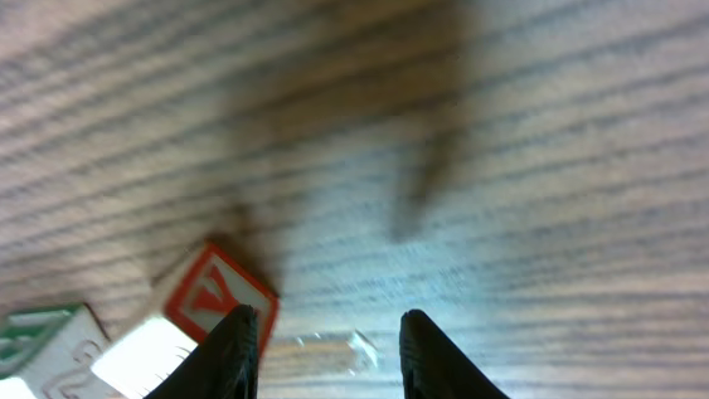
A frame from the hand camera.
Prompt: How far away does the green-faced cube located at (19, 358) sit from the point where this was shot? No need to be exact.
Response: 5 in.

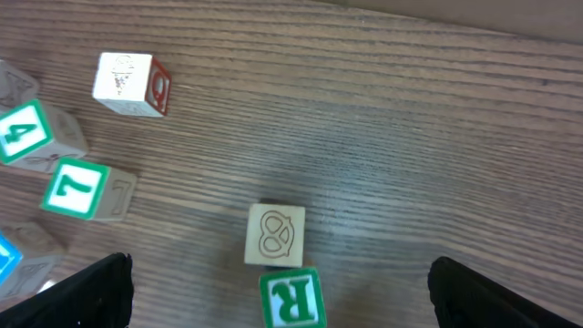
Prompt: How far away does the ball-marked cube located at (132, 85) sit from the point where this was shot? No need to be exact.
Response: 7 in.

